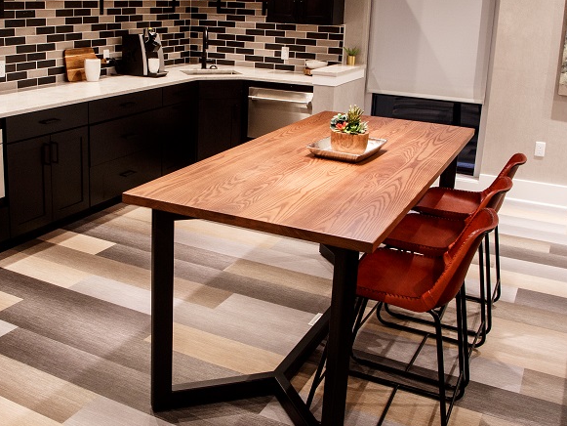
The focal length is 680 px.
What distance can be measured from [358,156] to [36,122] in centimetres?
202

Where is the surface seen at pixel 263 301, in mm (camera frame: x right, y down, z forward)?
(-115, 465, 3737)

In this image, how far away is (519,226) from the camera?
520 centimetres

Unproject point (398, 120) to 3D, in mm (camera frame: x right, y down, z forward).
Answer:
(696, -575, 4278)

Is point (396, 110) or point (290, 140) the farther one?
point (396, 110)

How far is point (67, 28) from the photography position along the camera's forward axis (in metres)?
4.92

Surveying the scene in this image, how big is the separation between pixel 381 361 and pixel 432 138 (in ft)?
4.29

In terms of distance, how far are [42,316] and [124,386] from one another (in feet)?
2.52

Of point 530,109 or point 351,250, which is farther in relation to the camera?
point 530,109

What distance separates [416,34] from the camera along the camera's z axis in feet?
18.6

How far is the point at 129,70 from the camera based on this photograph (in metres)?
5.50

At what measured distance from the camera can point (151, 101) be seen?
5057mm

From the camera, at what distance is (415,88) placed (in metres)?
5.81

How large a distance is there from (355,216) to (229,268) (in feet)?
6.10

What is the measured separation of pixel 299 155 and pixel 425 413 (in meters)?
1.23

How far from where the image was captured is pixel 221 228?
4832 millimetres

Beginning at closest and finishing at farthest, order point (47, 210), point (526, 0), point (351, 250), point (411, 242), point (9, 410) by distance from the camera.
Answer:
point (351, 250) < point (9, 410) < point (411, 242) < point (47, 210) < point (526, 0)

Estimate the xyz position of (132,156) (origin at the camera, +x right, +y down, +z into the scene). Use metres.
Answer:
(-1.14, -0.42, 5.01)

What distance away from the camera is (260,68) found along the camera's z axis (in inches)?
244

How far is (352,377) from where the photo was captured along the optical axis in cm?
307

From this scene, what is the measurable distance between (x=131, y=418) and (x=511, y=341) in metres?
1.87

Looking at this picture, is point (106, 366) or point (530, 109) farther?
point (530, 109)

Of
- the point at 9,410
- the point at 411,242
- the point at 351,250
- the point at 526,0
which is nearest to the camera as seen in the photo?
the point at 351,250
